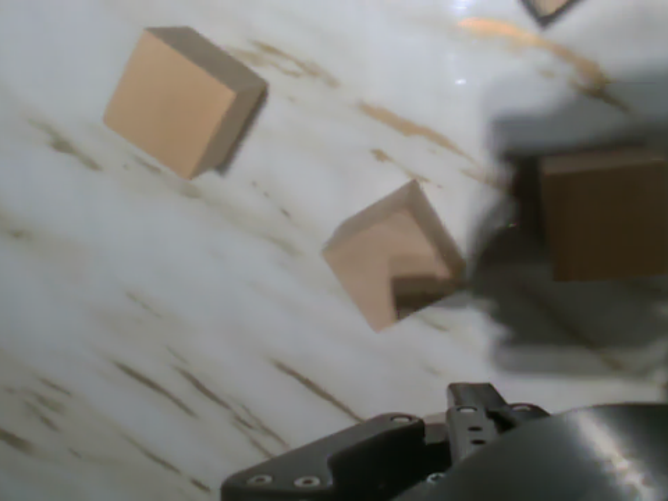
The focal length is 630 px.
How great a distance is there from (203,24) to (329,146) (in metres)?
0.106

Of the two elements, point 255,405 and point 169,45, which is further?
point 255,405

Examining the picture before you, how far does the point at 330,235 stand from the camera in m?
0.417

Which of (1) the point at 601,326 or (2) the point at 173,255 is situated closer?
(1) the point at 601,326

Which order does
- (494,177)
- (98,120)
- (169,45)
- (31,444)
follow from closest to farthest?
(169,45), (494,177), (98,120), (31,444)

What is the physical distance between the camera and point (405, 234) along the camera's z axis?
34.0cm

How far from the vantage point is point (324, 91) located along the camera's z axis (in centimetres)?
38.7

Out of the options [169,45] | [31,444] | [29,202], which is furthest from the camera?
[31,444]

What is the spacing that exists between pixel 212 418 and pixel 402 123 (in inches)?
10.60

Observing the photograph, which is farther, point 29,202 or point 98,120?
point 29,202

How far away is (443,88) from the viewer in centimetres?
37.1

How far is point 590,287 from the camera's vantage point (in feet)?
1.284

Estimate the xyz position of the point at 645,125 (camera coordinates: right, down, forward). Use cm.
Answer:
(17.8, -7.1, 35.4)

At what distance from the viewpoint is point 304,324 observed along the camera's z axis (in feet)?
1.458

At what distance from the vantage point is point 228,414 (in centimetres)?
48.5

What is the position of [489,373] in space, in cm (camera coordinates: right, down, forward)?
(10.6, 8.4, 42.6)

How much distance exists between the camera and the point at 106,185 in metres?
0.442

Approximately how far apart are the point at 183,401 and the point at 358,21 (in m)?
0.307

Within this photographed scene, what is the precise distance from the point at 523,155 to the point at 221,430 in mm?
305

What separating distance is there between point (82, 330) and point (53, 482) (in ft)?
0.522

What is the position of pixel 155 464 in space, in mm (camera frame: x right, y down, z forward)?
(-144, 173, 518)

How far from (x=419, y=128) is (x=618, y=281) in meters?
0.157

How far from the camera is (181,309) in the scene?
0.462m
